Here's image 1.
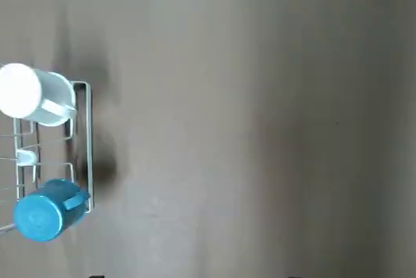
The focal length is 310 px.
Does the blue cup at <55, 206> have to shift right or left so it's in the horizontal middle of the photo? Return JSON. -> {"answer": "right"}
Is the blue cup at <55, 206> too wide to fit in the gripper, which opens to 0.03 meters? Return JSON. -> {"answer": true}
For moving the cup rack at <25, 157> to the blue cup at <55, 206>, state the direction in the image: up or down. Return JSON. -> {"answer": "down"}
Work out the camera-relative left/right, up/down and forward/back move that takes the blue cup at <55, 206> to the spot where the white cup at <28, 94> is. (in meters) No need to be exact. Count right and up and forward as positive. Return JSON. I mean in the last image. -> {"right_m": -0.02, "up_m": 0.14, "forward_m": -0.02}
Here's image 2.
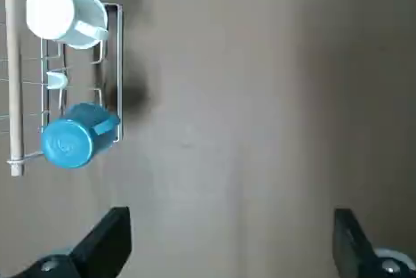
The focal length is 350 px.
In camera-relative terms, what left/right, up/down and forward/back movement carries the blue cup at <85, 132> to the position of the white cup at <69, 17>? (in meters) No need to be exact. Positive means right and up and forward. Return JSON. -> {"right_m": -0.01, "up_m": 0.14, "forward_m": -0.01}
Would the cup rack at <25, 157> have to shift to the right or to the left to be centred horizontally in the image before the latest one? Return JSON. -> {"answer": "right"}
